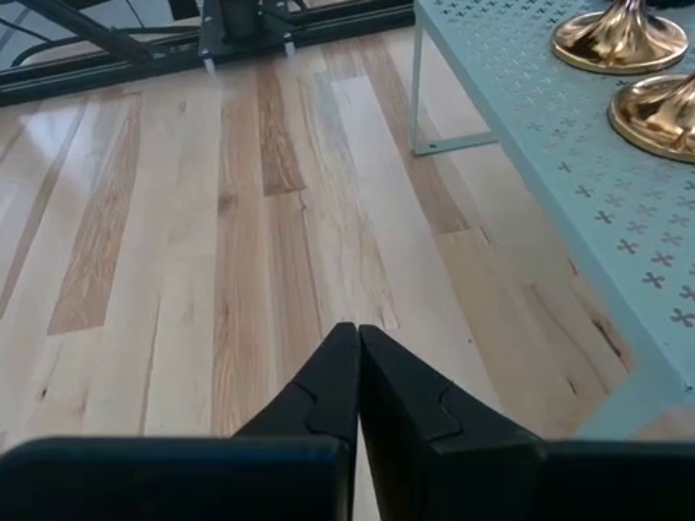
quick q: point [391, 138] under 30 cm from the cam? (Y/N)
N
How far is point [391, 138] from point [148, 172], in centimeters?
24.7 cm
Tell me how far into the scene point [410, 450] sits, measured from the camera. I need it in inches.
2.5 in
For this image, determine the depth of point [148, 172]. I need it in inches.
18.3 in
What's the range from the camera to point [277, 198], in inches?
16.5 in
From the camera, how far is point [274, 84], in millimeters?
555 mm
